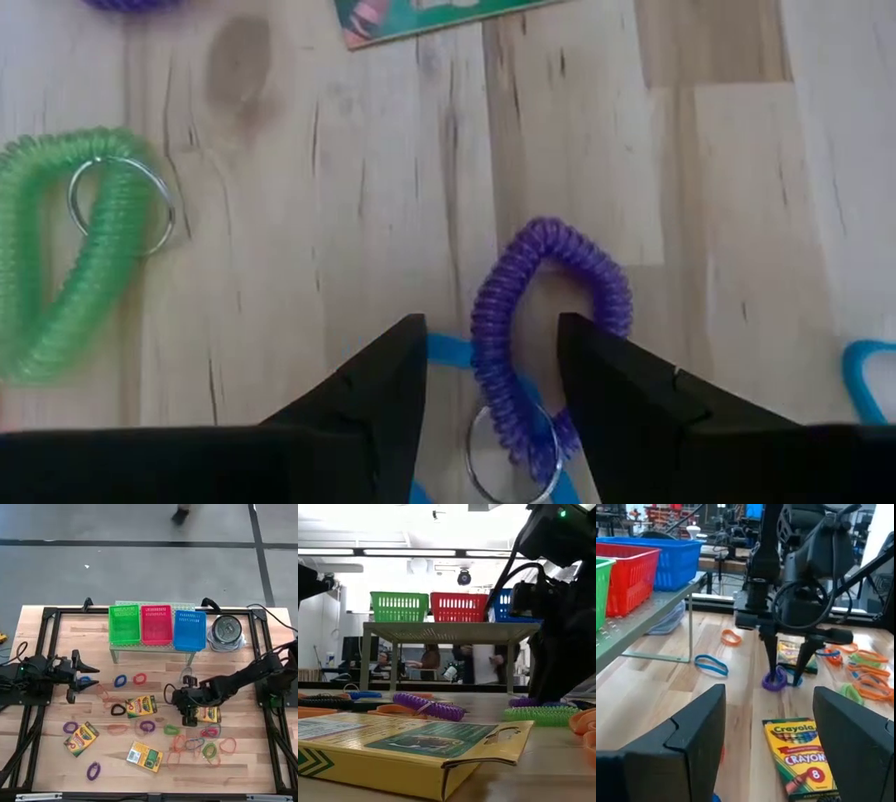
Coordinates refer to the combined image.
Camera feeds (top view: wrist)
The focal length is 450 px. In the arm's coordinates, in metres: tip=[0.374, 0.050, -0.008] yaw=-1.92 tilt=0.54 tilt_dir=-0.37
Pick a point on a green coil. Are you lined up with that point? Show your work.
Green coil: pixel (41, 280)
Going straight down, the gripper lands at: (500, 326)
Error right in the picture ≈ -0.111 m
Error up in the picture ≈ 0.011 m
Picture right, in the arm's axes = (cos(yaw), sin(yaw)) = (cos(-1.92), sin(-1.92)) = (-0.342, -0.940)
Picture up, in the arm's axes = (-sin(yaw), cos(yaw)) = (0.940, -0.342)
Move = error right · picture right + error up · picture up = -0.111 · (-0.342, -0.940) + 0.011 · (0.940, -0.342) = (0.048, 0.101) m
New position = tip + move = (0.374, 0.050) + (0.048, 0.101) = (0.422, 0.151) m
Length of the move = √(0.048² + 0.101²) = 0.112 m
Lined up (within 0.02 m)? 0.112 ≥ 0.02, so no
